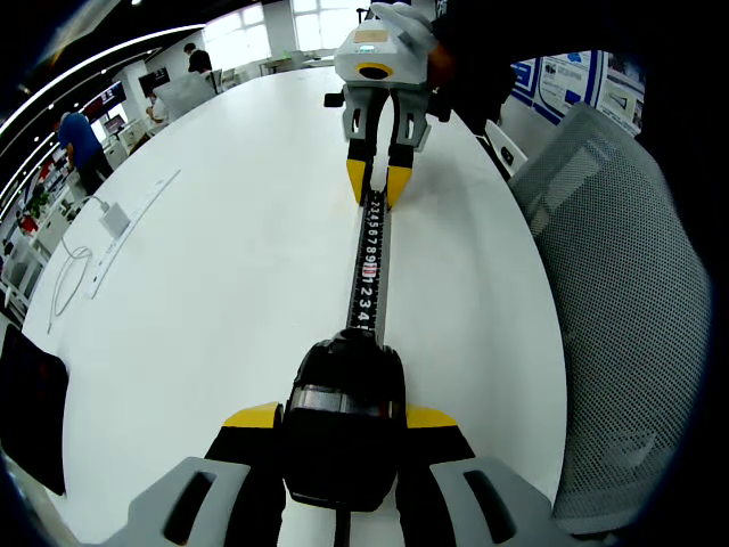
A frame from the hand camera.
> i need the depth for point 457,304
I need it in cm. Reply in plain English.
From where the picture was taken, point 457,304 is about 18.4 cm away.
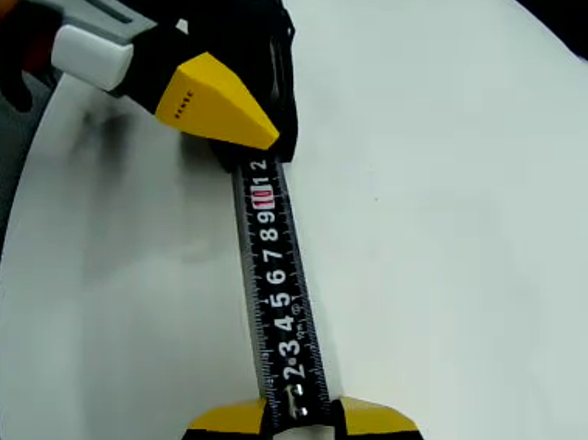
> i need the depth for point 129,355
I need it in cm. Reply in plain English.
From where the picture was taken, point 129,355 is about 13.0 cm away.
